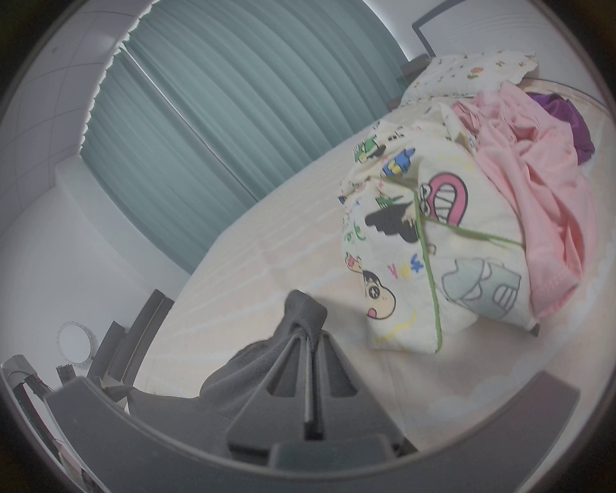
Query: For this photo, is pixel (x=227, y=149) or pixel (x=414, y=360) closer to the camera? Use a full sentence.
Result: Checking pixel (x=227, y=149) against pixel (x=414, y=360), the one with less depth is pixel (x=414, y=360).
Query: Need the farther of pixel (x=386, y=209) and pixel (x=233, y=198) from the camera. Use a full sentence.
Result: As for pixel (x=386, y=209) and pixel (x=233, y=198), the farther away is pixel (x=233, y=198).
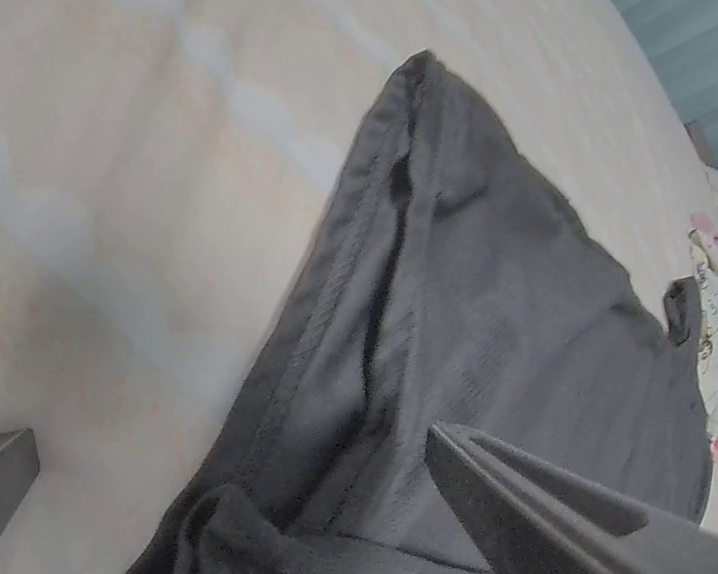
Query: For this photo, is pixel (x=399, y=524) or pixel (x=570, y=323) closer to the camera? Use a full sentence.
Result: Checking pixel (x=399, y=524) against pixel (x=570, y=323), the one with less depth is pixel (x=399, y=524).
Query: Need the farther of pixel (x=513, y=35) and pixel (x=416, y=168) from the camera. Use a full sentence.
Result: As for pixel (x=513, y=35) and pixel (x=416, y=168), the farther away is pixel (x=513, y=35).
